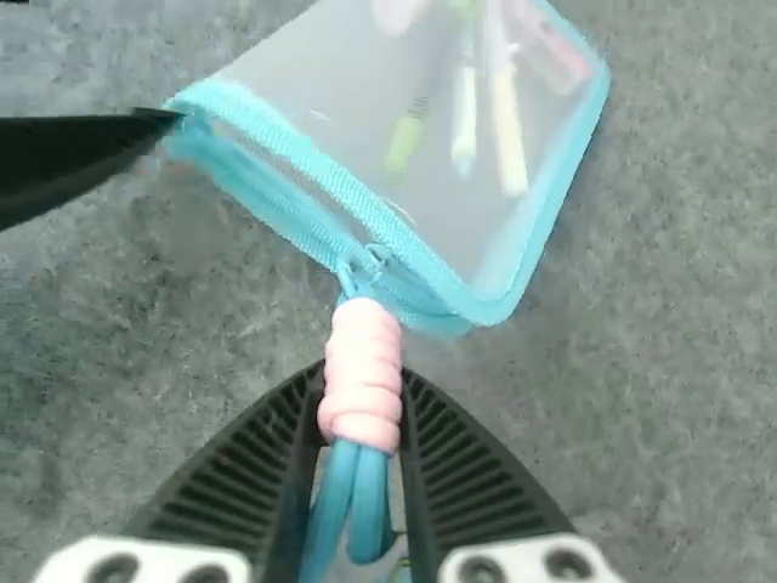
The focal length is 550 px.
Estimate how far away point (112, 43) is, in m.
0.275
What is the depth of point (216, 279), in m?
0.272
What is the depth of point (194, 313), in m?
0.268
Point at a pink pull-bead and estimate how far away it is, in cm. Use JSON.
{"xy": [359, 409], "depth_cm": 11.5}
